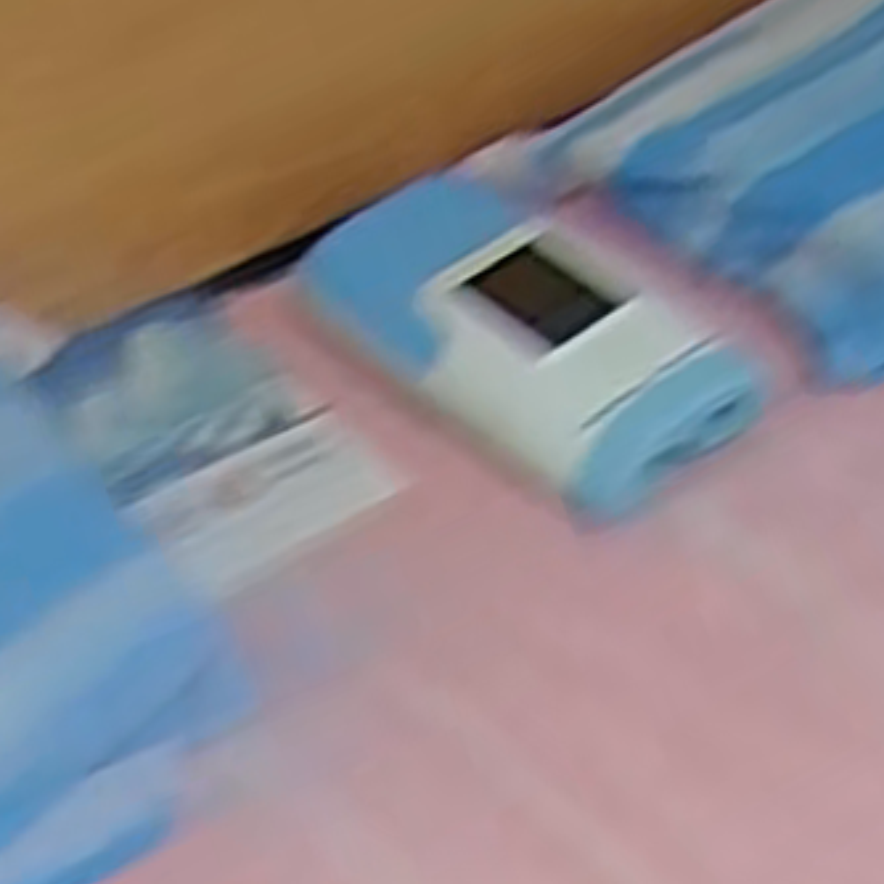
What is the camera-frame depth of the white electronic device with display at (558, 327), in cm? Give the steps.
Edges: (358, 212), (698, 457)
True span across the view ≈ 27.3 cm
Span in the image = √((698 - 358)² + (457 - 212)²) = 419 px
Focal length ≈ 1800 px
Distance from the camera = focal length · true span / span in the image = 1800 · 27.3 / 419 = 117.3 cm
